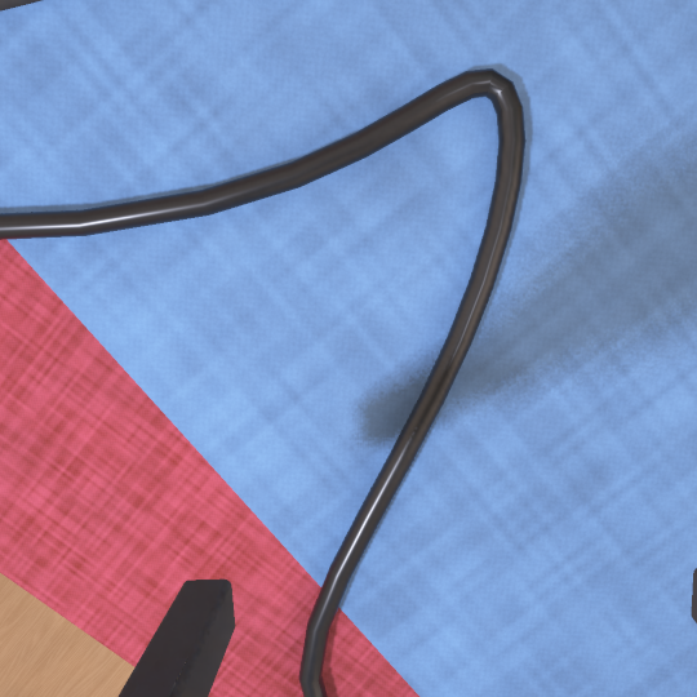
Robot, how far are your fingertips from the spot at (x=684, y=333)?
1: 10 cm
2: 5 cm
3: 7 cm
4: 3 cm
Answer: 1
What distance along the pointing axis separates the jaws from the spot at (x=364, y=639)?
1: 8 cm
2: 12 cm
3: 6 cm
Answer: 3
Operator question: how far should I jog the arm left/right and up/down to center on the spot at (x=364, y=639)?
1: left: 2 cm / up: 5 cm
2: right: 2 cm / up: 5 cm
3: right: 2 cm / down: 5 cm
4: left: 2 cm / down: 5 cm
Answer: 4
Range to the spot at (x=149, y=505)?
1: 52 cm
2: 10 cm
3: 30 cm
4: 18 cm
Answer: 4
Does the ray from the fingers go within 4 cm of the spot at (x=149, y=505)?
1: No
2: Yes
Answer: 1
